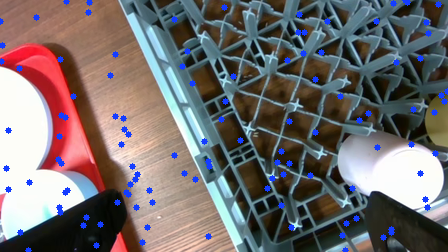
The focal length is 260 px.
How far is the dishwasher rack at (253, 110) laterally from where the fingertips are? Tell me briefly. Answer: 1.3 cm to the right or so.
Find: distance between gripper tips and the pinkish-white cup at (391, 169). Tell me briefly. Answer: roughly 17.4 cm
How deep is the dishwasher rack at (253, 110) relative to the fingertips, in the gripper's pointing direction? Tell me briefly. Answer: 23.3 cm or so.
